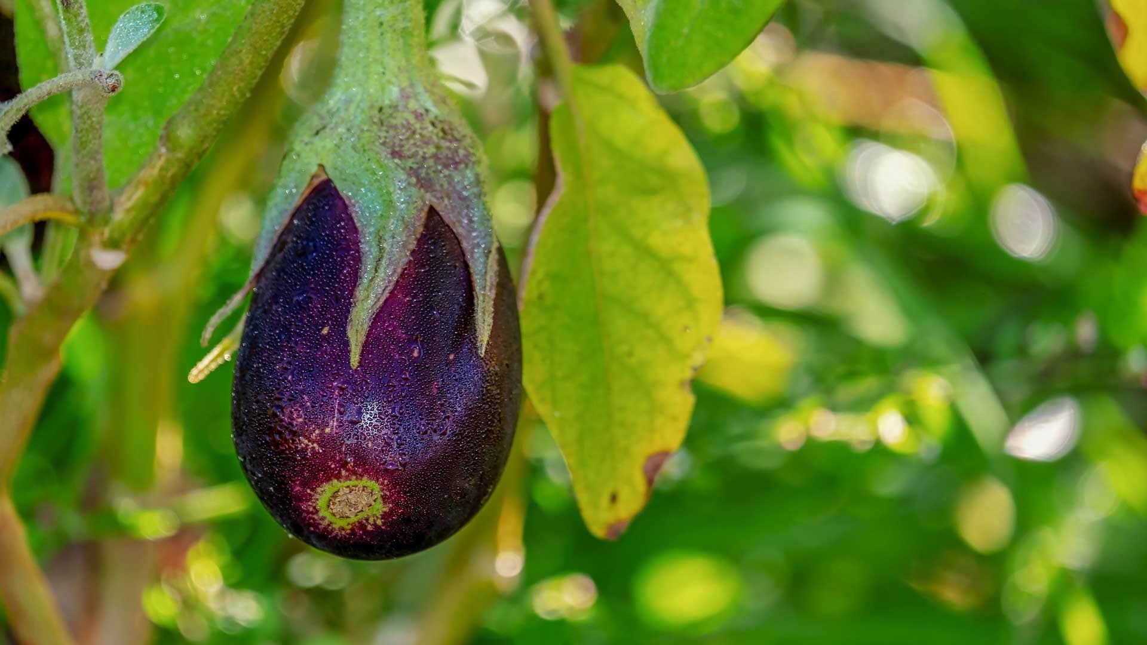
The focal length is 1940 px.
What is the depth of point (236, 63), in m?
0.46
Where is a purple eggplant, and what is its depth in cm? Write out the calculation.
Pixel: (383, 407)
Opposite edges: (328, 179), (393, 555)
Size in pixels = sqrt((393 - 328)^2 + (555 - 179)^2) = 382 px
Physical size: about 9.5 cm
Distance = focal length * physical size / size in pixels = 1940 * 9.5 / 382 = 48.2 cm
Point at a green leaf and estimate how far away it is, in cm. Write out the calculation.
Pixel: (618, 292)
Opposite edges: (612, 537), (625, 69)
Size in pixels = sqrt((625 - 612)^2 + (537 - 69)^2) = 468 px
Physical size: about 13.8 cm
Distance = focal length * physical size / size in pixels = 1940 * 13.8 / 468 = 57.2 cm
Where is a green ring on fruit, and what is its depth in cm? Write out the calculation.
Pixel: (350, 501)
Opposite edges: (315, 505), (381, 498)
Size in pixels = sqrt((381 - 315)^2 + (505 - 498)^2) = 66 px
Physical size: about 1.6 cm
Distance = focal length * physical size / size in pixels = 1940 * 1.6 / 66 = 47.0 cm
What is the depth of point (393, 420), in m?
0.48
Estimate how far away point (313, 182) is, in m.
0.50
